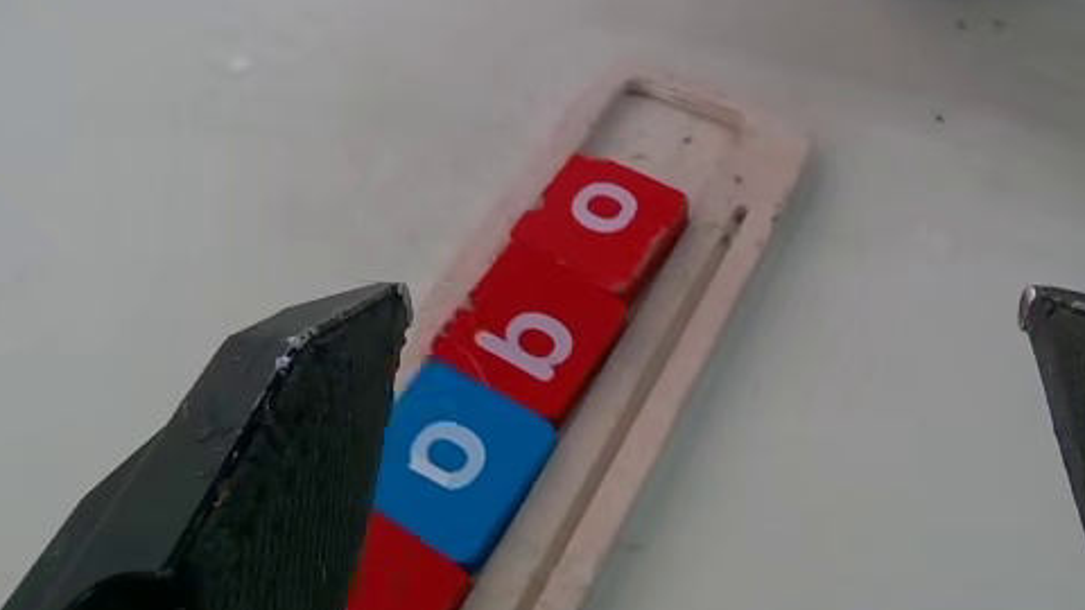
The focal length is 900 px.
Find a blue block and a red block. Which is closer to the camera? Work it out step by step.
Blue block: pixel (464, 455), depth ≈ 17.4 cm
Red block: pixel (609, 222), depth ≈ 20.5 cm
Depths: 17.4 < 20.5
Closer: blue block
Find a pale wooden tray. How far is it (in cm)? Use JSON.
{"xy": [719, 150], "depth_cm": 22.7}
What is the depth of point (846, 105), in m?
0.24
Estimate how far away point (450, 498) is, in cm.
17.0
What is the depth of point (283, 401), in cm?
7.2
